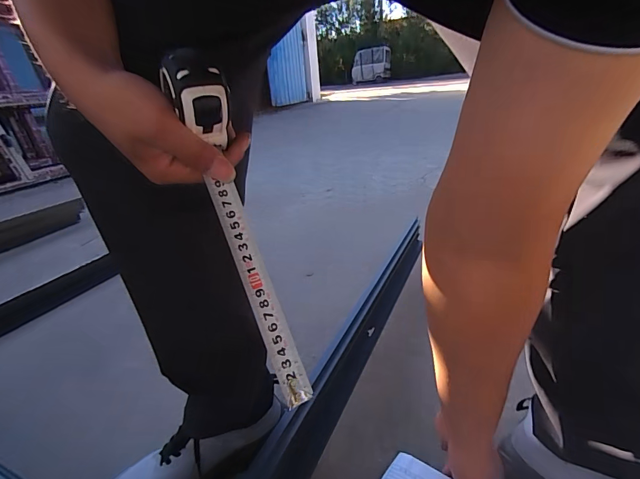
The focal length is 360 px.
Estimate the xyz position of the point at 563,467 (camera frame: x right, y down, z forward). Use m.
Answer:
(0.291, 0.273, 0.435)

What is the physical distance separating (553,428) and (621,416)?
7.2 cm

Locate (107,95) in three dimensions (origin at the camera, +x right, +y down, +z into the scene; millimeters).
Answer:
(-198, -134, 338)

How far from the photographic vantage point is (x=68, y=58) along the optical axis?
30.7 centimetres

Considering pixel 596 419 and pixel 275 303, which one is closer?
pixel 275 303

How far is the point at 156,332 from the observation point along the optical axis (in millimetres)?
465

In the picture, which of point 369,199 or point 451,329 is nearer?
point 451,329

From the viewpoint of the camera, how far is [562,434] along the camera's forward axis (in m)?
0.416

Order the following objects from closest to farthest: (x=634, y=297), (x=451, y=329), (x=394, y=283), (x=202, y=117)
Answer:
(x=202, y=117), (x=451, y=329), (x=634, y=297), (x=394, y=283)

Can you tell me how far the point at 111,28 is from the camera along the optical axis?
0.341 metres

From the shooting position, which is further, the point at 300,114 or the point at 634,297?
the point at 300,114

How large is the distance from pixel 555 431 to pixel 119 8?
2.132 ft

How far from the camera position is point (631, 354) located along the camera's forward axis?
370mm

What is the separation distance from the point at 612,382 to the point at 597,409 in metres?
0.035

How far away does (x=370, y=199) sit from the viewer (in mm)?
2158

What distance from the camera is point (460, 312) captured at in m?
0.316

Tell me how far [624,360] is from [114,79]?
1.897ft

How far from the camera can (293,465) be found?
18.17 inches

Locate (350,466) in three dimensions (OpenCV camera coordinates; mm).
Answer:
(46, 342, 546)

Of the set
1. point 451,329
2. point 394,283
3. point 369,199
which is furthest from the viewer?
point 369,199

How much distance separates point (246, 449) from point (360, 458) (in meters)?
0.175

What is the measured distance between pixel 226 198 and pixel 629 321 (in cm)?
41.7

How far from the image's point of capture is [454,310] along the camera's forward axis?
32.0 cm
